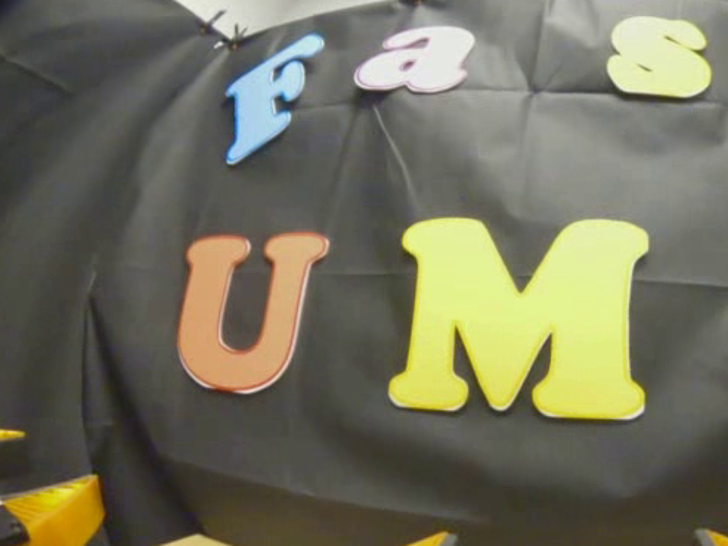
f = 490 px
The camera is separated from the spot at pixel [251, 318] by 0.821 metres.
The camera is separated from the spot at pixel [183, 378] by 0.803 metres.
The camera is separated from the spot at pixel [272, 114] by 0.959 metres.
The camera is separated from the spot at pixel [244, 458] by 0.753 metres.
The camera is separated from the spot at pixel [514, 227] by 0.714 metres.
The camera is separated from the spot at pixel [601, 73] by 0.763 metres.
